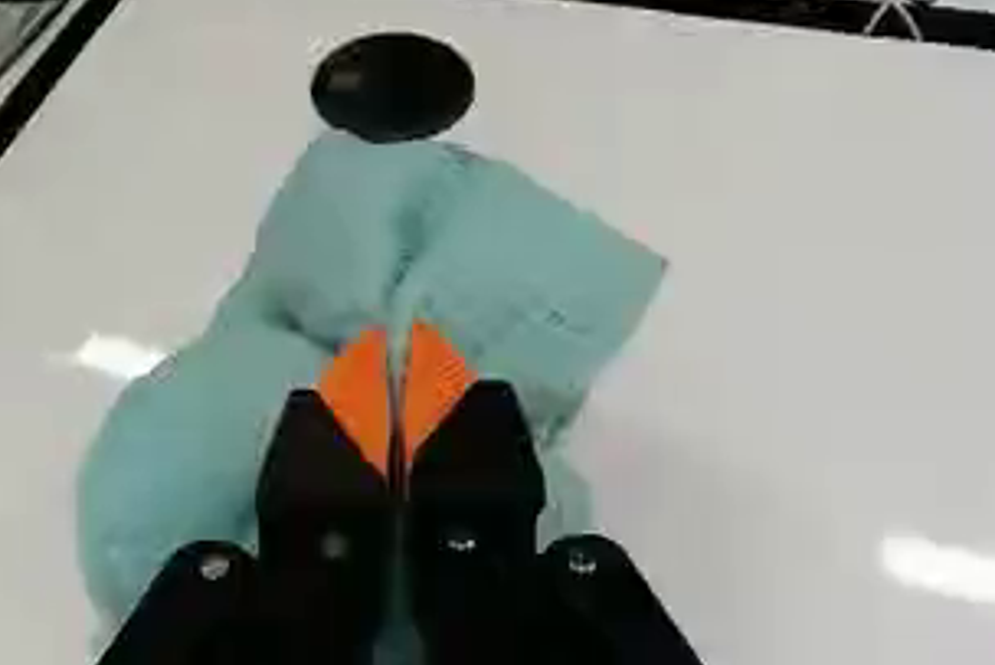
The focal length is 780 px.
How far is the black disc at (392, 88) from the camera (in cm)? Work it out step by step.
Actual size: about 8.7 cm
Edge pixels: (309, 88), (472, 88)
Size in pixels = 472 - 309 = 163 px
Distance = focal length * actual size / size in pixels = 780 * 8.7 / 163 = 41.6 cm
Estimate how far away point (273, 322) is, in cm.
20.5
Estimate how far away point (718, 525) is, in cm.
27.2
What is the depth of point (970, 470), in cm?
28.1
